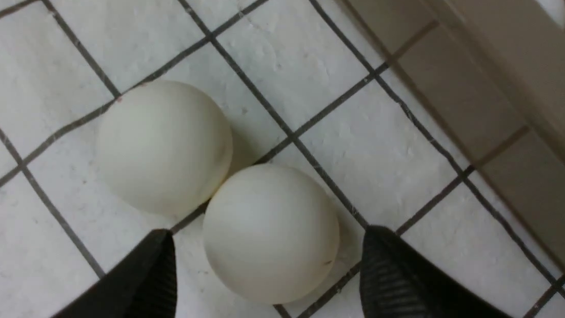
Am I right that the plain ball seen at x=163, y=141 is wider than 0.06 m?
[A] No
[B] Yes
A

